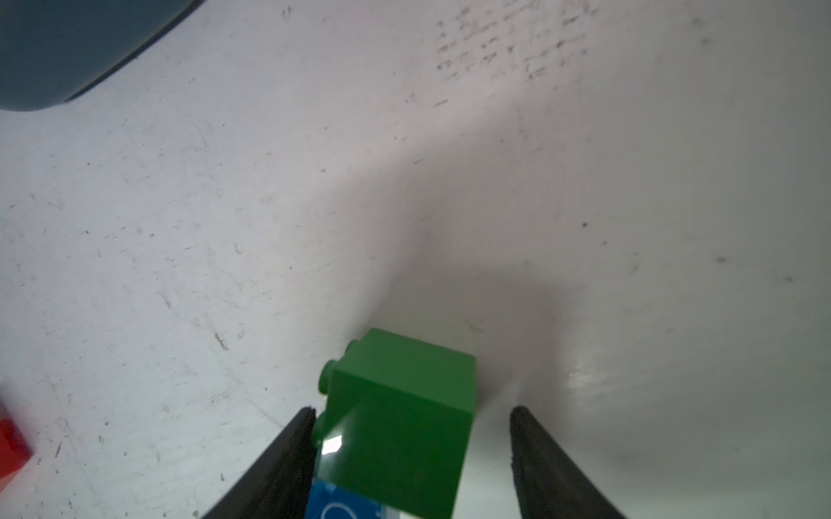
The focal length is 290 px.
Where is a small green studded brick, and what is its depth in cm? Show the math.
Pixel: (394, 424)
Opposite edges: (326, 406), (468, 439)
Size in the image = √((468 - 326)² + (439 - 406)²) = 146 px
Real size ≈ 3.8 cm
Distance from the camera = focal length · real size / size in the image = 290 · 3.8 / 146 = 7.5 cm
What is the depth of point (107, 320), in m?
0.135
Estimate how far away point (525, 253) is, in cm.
9.4
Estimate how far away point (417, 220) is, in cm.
10.1
